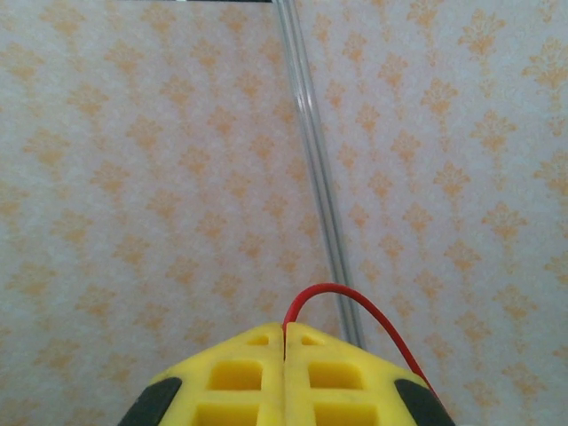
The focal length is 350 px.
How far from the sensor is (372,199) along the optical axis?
0.671 metres

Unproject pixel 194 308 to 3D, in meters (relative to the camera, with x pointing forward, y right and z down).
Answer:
(0.636, -0.171, 0.181)

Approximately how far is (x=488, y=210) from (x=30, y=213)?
2.176ft

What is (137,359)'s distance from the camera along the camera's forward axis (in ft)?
1.921

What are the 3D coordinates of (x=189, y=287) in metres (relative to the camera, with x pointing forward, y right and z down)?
(0.631, -0.179, 0.142)

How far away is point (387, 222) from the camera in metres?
0.654

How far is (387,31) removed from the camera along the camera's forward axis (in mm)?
542

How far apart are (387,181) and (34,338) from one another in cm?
61.9

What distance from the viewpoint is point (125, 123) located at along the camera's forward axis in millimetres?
571

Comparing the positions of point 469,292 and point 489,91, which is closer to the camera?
point 489,91

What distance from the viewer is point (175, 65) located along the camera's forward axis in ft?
2.003

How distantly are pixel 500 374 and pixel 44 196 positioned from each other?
75.2 cm

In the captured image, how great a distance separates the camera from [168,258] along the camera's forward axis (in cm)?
61.0

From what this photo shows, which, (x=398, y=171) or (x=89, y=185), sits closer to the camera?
(x=89, y=185)

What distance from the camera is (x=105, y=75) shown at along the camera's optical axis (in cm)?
55.5

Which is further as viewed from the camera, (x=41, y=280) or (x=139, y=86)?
(x=139, y=86)

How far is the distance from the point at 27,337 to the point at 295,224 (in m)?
0.490
